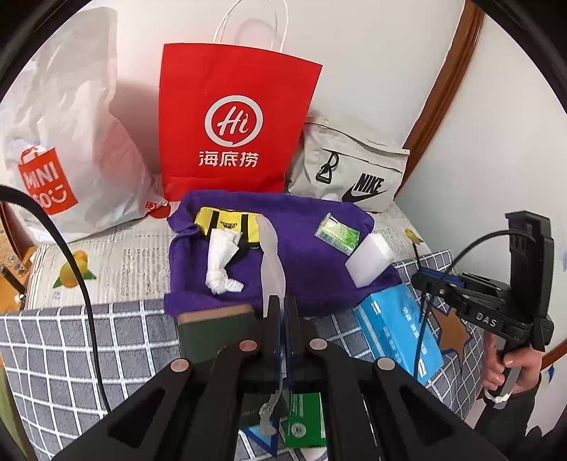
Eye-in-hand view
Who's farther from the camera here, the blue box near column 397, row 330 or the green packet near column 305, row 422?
the blue box
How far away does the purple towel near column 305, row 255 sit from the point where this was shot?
35.4 cm
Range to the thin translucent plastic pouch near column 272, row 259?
16.1 cm
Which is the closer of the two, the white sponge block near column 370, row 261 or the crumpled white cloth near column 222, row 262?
the crumpled white cloth
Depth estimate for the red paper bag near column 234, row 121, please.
27.4 cm
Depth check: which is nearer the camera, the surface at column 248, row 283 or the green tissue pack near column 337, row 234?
the surface at column 248, row 283
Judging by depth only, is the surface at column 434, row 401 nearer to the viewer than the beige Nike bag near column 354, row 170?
yes
